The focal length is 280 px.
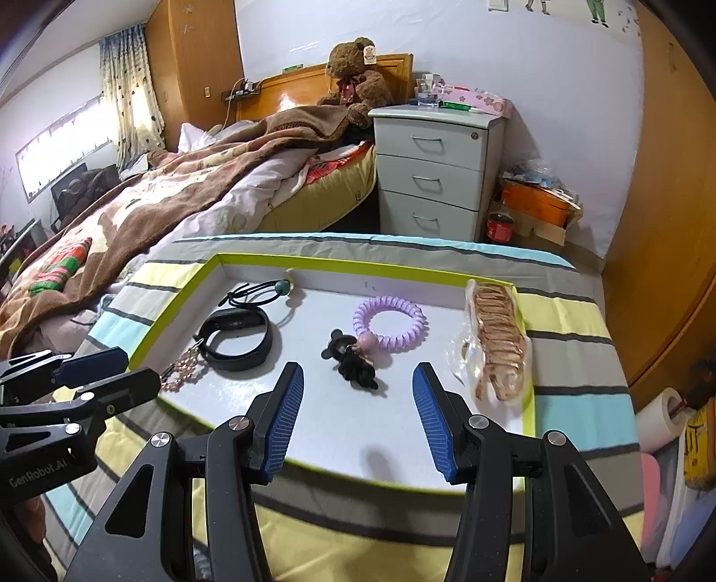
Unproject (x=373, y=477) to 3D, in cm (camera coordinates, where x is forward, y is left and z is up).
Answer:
(13.0, -1.0, -9.8)

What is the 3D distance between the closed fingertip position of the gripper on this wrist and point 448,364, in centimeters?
8.0

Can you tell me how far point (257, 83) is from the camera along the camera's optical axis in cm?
138.0

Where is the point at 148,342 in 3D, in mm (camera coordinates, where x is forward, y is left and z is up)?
(179, 172, -34)

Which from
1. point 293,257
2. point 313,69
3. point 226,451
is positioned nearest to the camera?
point 226,451

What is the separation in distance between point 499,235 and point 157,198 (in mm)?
1234

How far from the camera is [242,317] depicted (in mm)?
208

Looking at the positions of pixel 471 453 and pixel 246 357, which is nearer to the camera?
pixel 471 453

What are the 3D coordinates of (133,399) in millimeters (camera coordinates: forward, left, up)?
(99, 113, -50)

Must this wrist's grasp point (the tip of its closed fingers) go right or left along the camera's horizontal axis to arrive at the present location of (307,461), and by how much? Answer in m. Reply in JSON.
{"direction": "left", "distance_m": 0.029}

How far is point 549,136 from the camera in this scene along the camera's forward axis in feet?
2.553

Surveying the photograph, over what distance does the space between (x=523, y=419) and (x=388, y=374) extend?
0.304ft

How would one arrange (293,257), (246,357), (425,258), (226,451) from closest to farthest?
(226,451)
(246,357)
(293,257)
(425,258)

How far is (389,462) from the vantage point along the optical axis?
5.38 inches

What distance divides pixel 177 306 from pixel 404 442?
215mm

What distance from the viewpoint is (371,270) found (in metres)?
0.219

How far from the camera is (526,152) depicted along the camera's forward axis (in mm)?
885

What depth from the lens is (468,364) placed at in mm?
135

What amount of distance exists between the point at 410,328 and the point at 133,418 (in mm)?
239

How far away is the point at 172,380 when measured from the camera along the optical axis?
181 mm

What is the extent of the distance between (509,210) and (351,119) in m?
0.682

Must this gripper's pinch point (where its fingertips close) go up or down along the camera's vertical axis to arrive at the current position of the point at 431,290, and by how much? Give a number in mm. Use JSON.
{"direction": "up", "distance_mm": 45}

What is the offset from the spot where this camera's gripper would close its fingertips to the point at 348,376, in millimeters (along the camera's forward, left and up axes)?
(43, 6, -12)

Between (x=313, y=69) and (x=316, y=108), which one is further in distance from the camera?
(x=313, y=69)

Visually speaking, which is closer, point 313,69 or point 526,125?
point 526,125

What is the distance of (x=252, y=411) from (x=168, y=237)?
1.874 ft

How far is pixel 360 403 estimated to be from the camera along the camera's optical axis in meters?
0.166
